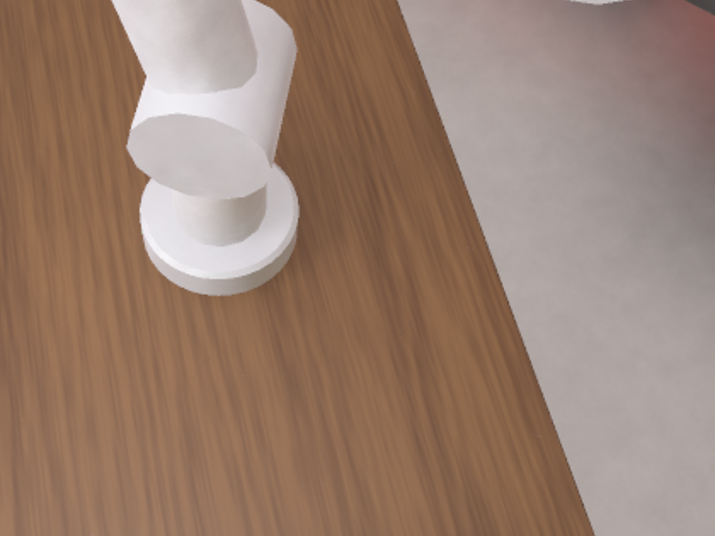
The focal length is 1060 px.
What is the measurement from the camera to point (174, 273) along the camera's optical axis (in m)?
0.805

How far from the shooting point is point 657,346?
1731mm

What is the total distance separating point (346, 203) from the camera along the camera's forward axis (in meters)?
0.874

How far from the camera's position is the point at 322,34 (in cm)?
95.9

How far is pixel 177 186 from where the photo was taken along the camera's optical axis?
2.322 feet

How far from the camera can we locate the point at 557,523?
0.763 m

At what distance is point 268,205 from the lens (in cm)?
82.6

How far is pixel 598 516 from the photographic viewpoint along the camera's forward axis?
62.54 inches

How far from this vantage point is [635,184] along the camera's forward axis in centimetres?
188.1

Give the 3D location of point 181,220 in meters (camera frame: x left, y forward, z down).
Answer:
(0.132, 0.793, -0.036)
